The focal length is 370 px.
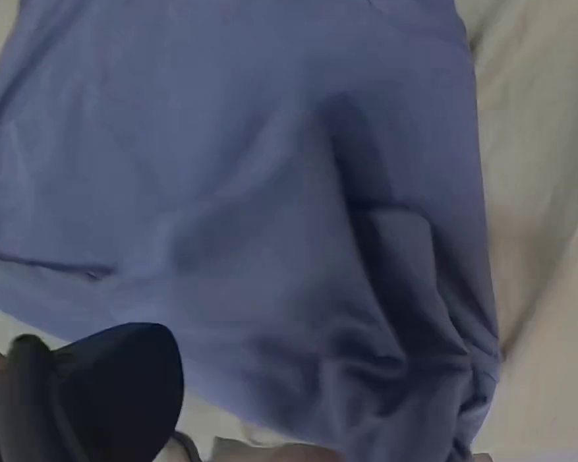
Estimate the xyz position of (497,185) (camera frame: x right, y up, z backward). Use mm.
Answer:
(87, 17, -138)

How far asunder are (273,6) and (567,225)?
0.227 m

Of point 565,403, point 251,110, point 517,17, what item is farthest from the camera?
point 251,110

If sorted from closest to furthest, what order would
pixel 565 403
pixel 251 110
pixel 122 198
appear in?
1. pixel 565 403
2. pixel 251 110
3. pixel 122 198

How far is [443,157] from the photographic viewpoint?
0.150 meters

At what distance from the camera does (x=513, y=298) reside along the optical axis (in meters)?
0.127

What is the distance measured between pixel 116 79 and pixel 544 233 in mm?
360

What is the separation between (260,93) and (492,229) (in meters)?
0.158

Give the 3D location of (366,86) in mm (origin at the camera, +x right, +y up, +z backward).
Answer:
(41, 79, -191)

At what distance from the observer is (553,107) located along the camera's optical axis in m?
0.130

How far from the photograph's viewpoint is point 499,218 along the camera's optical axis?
137 millimetres

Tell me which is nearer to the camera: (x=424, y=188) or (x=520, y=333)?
(x=520, y=333)

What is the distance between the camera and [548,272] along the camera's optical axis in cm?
12.2

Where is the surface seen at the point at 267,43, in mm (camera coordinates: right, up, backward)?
(-20, 128, -240)

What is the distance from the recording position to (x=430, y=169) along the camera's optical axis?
0.152 metres

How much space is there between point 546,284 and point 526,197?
38mm

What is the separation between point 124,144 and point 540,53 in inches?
11.32

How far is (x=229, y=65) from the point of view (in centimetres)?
24.3

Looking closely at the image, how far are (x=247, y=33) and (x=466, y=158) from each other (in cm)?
18.4

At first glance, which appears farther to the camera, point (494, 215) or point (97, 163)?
point (97, 163)

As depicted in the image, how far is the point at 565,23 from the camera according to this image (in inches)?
5.09

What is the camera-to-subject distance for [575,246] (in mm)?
119

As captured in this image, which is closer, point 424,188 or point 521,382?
point 521,382
